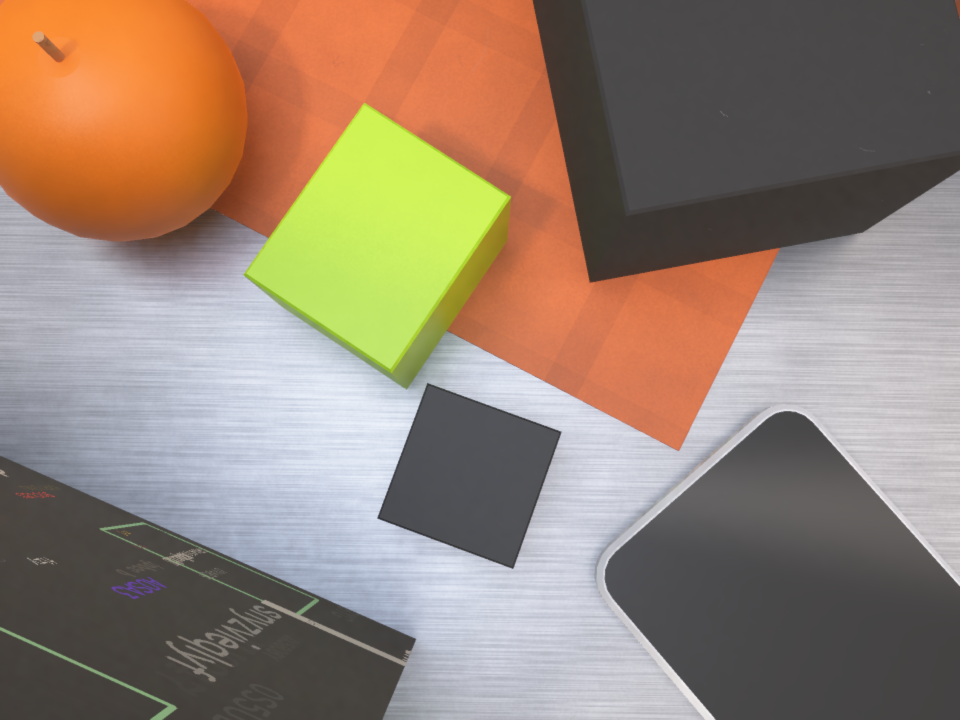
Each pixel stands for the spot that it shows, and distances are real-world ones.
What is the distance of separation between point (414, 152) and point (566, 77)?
4.7 centimetres

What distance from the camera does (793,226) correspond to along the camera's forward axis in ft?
0.806

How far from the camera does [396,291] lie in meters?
0.227

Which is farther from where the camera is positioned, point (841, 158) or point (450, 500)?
point (450, 500)

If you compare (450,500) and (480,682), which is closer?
(450,500)

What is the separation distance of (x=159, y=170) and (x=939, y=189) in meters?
0.216

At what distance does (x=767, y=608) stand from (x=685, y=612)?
0.072ft

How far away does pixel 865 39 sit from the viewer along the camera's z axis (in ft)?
0.672

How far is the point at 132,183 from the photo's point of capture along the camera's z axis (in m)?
0.226

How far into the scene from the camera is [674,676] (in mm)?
253

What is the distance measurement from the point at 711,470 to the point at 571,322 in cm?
5.6

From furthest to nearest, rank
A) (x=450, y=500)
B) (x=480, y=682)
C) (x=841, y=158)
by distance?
(x=480, y=682) → (x=450, y=500) → (x=841, y=158)

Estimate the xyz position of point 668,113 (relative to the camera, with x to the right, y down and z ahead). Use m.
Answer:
(0.040, -0.053, 0.203)

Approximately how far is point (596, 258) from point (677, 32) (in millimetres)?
65

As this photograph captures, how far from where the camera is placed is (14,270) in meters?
0.276

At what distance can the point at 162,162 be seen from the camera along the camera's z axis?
226mm

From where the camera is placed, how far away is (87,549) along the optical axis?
0.207 metres

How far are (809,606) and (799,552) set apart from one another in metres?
0.014

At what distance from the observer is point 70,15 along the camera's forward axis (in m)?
0.218

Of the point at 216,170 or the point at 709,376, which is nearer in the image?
the point at 216,170

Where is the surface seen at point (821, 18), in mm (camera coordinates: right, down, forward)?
(74, -74, 206)

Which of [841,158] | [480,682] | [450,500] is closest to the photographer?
[841,158]

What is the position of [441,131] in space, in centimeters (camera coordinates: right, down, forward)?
(-1.1, -6.7, 27.8)
